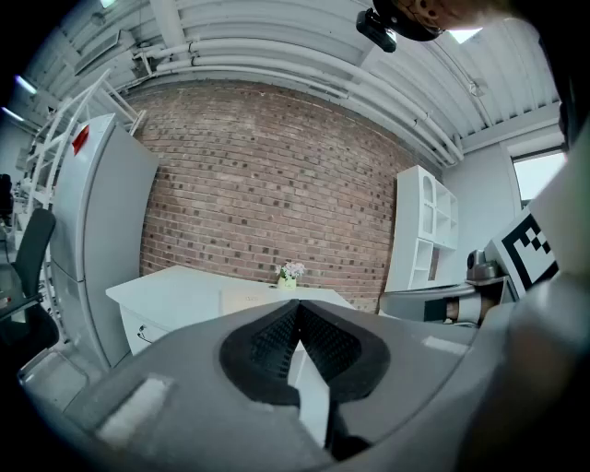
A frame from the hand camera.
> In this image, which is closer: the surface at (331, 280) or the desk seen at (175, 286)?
Closer: the desk seen at (175, 286)
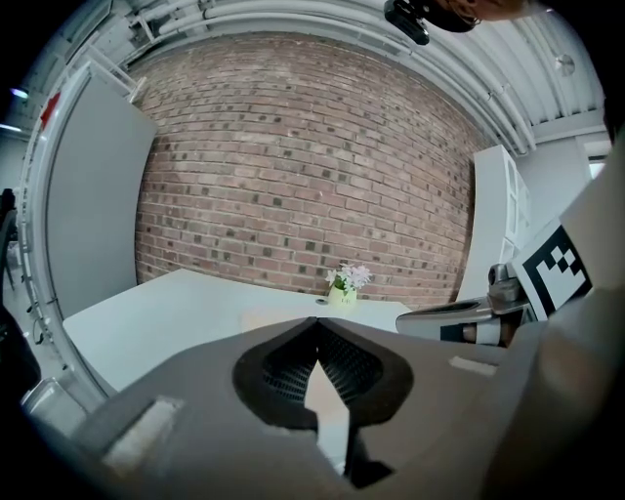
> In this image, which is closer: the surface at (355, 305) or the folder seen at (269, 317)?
Closer: the folder seen at (269, 317)
